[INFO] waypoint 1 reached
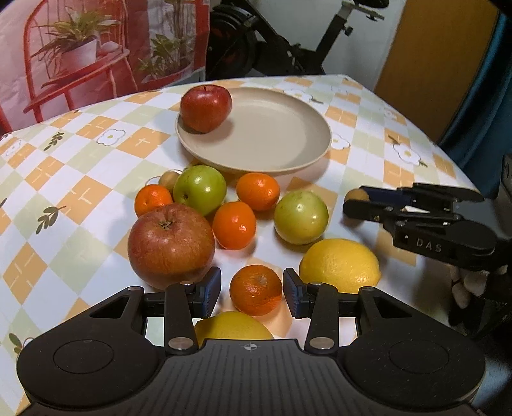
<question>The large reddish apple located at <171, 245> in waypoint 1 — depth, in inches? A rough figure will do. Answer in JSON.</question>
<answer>{"answer_in": 6}</answer>
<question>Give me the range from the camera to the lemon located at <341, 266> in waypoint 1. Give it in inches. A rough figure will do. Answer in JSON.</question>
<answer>{"answer_in": 6}</answer>
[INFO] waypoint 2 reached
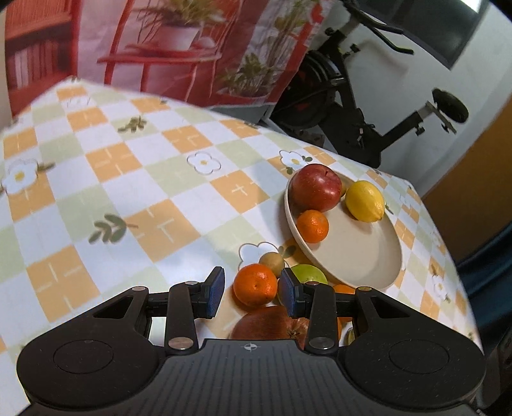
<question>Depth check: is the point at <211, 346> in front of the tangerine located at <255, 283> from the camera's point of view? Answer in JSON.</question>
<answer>{"answer": true}</answer>
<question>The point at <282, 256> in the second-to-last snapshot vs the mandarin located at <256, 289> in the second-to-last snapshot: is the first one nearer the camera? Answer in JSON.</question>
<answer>{"answer": false}</answer>
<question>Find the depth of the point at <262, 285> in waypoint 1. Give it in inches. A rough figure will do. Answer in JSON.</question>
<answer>{"answer_in": 6}</answer>
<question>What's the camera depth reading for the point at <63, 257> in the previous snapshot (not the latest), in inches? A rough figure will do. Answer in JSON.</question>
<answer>{"answer_in": 7}</answer>
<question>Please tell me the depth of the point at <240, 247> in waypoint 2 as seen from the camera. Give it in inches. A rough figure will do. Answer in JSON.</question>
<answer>{"answer_in": 9}</answer>
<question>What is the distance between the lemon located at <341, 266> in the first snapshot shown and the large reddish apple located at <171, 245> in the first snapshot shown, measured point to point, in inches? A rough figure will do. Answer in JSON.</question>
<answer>{"answer_in": 4}</answer>
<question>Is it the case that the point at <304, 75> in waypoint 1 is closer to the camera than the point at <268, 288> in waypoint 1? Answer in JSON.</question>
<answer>{"answer": false}</answer>
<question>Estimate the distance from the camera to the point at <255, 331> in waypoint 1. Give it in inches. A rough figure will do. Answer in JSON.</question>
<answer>{"answer_in": 5}</answer>
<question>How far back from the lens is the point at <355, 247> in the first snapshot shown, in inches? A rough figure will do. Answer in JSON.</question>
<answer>{"answer_in": 6}</answer>
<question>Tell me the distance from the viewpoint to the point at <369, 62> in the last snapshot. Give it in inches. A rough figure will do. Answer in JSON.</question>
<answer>{"answer_in": 43}</answer>
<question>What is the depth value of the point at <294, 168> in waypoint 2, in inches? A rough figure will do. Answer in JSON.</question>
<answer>{"answer_in": 14}</answer>
